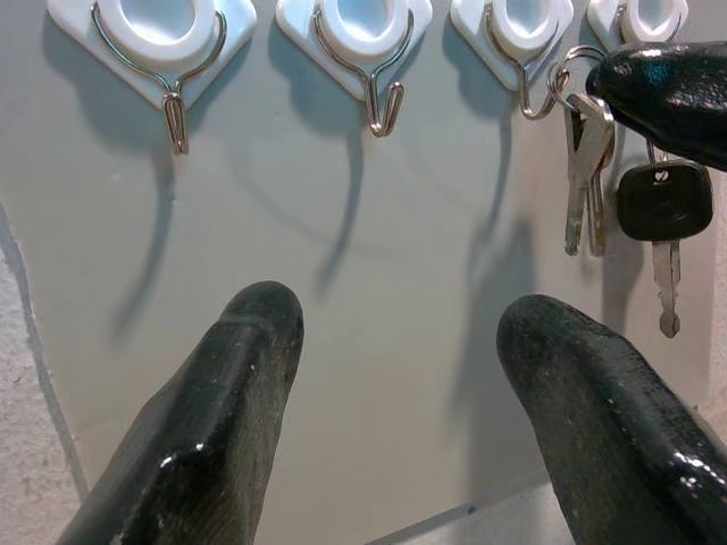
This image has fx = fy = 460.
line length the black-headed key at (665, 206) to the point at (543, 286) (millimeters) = 63
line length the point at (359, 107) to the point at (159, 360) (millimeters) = 106
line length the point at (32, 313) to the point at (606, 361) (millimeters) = 149
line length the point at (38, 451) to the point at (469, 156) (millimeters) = 176
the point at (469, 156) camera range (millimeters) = 174
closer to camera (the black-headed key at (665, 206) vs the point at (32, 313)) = point at (32, 313)
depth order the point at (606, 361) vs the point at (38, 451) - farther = point at (38, 451)
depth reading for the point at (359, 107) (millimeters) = 156
